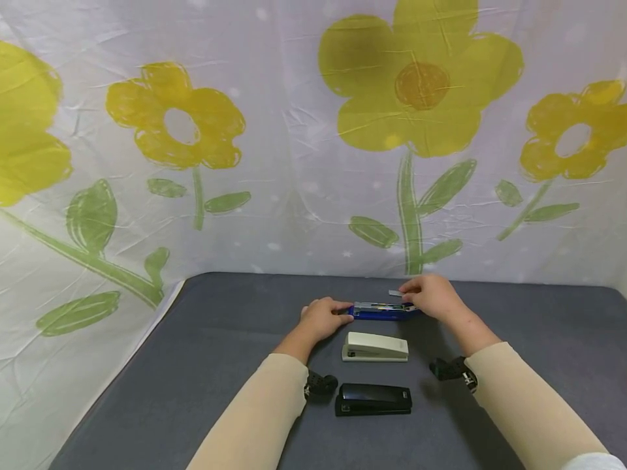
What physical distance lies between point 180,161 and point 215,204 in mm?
105

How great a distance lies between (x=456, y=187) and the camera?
21.18 inches

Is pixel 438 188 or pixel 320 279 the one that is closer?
pixel 438 188

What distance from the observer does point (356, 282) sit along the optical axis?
0.740m

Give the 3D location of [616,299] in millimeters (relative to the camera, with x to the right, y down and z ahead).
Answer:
(678, 161, 614)

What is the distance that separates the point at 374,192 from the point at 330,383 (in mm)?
358

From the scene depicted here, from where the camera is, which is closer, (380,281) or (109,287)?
(109,287)

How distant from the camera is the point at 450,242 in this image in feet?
2.088

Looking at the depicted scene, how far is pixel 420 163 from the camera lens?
504 mm

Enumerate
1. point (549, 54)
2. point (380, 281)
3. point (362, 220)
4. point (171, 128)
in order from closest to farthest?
point (549, 54) < point (171, 128) < point (362, 220) < point (380, 281)

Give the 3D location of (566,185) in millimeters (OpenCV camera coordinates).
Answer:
(449, -99, 502)

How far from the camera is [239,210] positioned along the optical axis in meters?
0.638

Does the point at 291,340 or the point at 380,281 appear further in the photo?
the point at 380,281

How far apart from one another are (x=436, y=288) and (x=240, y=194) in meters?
0.397

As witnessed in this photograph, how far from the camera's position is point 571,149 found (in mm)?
458

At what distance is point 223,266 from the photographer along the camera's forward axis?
770mm

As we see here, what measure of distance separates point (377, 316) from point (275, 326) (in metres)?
0.209

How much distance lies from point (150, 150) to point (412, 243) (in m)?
0.505

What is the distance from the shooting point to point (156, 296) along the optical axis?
26.78 inches

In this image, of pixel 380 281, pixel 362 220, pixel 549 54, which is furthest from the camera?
pixel 380 281

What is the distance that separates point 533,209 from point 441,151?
23.7 cm

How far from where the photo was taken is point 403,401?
483 mm

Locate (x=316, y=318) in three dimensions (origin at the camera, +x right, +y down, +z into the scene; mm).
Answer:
(7, 165, 567)
